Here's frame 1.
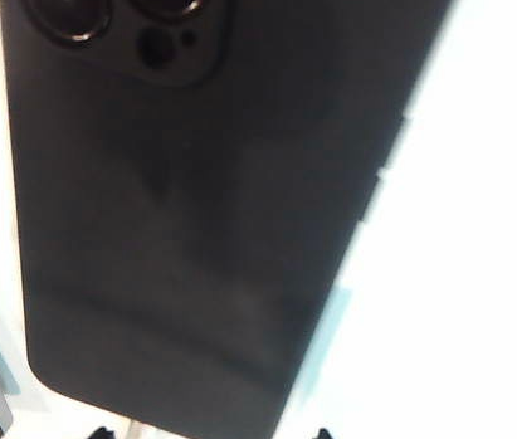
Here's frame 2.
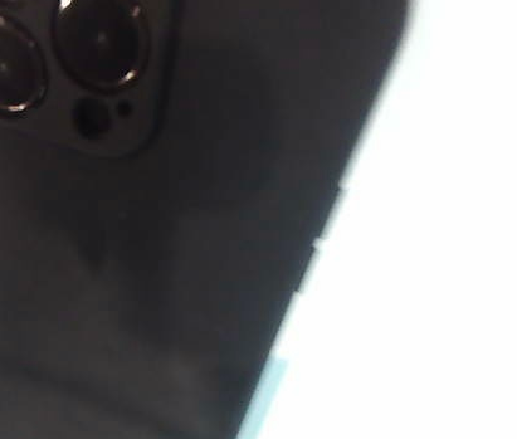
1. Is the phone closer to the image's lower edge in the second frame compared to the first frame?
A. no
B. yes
B
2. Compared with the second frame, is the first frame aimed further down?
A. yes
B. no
A
